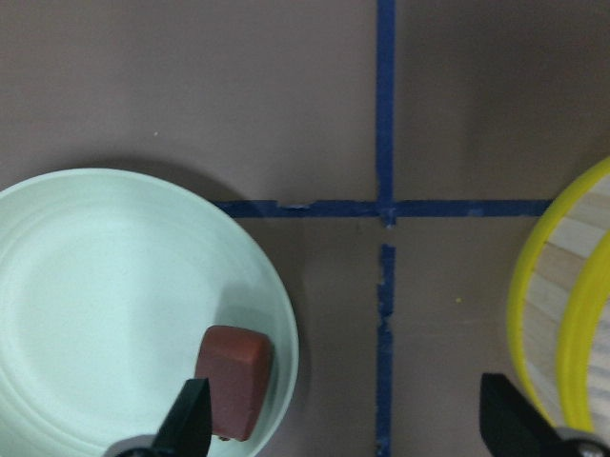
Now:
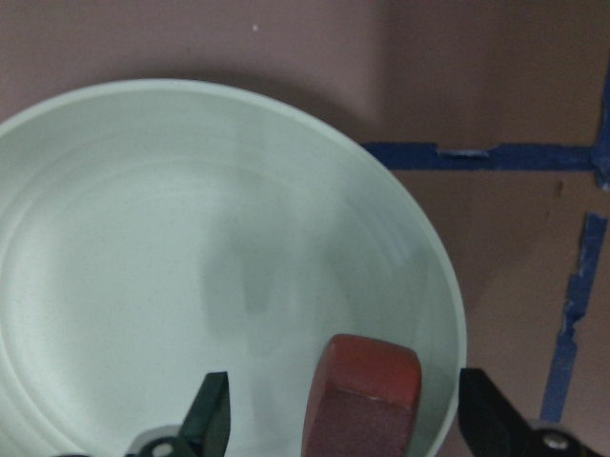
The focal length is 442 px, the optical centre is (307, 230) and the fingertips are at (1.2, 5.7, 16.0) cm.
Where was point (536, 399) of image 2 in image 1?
[371, 375]
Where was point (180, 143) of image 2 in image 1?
[110, 202]
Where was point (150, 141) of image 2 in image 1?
[90, 201]
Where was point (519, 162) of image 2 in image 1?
[331, 211]
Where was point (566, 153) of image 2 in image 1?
[359, 206]
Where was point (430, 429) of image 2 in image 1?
[283, 390]
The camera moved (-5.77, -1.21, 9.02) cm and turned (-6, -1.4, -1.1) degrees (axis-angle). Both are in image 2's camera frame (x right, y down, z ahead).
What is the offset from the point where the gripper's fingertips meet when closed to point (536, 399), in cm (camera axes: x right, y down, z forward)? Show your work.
Same point in image 1: (371, 375)
Lens distortion: small
Without the rotation = (371, 375) rotated by (6, 1.4, 1.1) degrees = (378, 327)
Shift in x = 378 − 536 = -158 px
Pixels from centre = 378 − 307 = 71 px
Depth = (focal length × move right − pixels from centre × move ahead) ÷ shift = (442 × (-5.77) − 71 × 9.02) ÷ (-158) = (-2550.34 − 640.42) ÷ (-158) = -3190.76 ÷ (-158) = 20.2 cm
Right of the camera = (x − centre x) × depth ÷ focal length = (536 − 307) × 20.2 ÷ 442 = 10.5 cm
Down from the camera = (y − centre y) × depth ÷ focal length = (399 − 230) × 20.2 ÷ 442 = 7.7 cm
From the fingertips = (right, down, depth) − fingertips = (10.5, 7.7, 20.2) − (1.2, 5.7, 16.0) = (9.3, 2.0, 4.2) cm
Between the fingers? no
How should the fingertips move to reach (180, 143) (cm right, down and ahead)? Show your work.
Same point in image 1: (110, 202)
Lens distortion: small
Without the rotation = (110, 202) rotated by (6, 1.4, 1.1) degrees = (121, 152)
Shift in x = 121 − 180 = -59 px
Pixels from centre = 121 − 307 = -186 px
Depth = (focal length × move right − pixels from centre × move ahead) ÷ shift = (442 × (-5.77) − (-186) × 9.02) ÷ (-59) = (-2550.34 − (-1677.72)) ÷ (-59) = -872.62 ÷ (-59) = 14.8 cm
Right of the camera = (x − centre x) × depth ÷ focal length = (180 − 307) × 14.8 ÷ 442 = -4.3 cm
Down from the camera = (y − centre y) × depth ÷ focal length = (143 − 230) × 14.8 ÷ 442 = -2.9 cm
From the fingertips = (right, down, depth) − fingertips = (-4.3, -2.9, 14.8) − (1.2, 5.7, 16.0) = (-5.5, -8.6, -1.2) cm
Between the fingers? no
